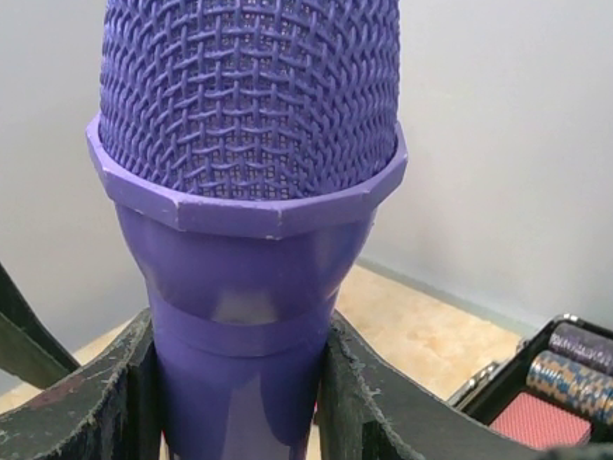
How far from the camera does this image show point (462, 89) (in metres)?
0.609

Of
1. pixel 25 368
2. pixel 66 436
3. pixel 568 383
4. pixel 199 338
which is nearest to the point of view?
pixel 66 436

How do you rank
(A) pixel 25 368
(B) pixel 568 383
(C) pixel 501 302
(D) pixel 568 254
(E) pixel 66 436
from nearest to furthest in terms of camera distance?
1. (E) pixel 66 436
2. (A) pixel 25 368
3. (B) pixel 568 383
4. (D) pixel 568 254
5. (C) pixel 501 302

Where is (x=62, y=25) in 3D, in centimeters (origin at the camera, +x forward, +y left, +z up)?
(69.4, 28.7, 24.0)

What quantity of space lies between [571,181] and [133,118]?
55.5cm

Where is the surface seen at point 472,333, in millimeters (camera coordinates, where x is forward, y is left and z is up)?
(667, -177, -111)

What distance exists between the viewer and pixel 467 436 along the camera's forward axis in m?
0.077

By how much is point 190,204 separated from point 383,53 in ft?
0.111

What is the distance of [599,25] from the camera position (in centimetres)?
48.8

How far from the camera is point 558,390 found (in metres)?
0.536

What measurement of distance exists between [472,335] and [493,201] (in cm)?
14.6

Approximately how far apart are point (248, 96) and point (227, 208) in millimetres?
15

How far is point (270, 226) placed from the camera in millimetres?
82

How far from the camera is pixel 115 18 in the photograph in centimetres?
8.0

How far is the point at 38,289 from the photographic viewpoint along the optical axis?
0.762m

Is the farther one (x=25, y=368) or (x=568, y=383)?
(x=568, y=383)

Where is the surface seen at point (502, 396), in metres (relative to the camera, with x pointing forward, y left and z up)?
(0.549, -0.173, -0.148)

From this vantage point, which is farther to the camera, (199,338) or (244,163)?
(199,338)

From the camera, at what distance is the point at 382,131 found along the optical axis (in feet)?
0.293

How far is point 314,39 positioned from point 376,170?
0.022 m

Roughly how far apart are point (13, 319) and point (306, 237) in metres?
0.171

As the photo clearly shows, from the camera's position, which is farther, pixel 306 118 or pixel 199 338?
pixel 199 338

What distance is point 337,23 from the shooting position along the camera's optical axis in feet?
0.256
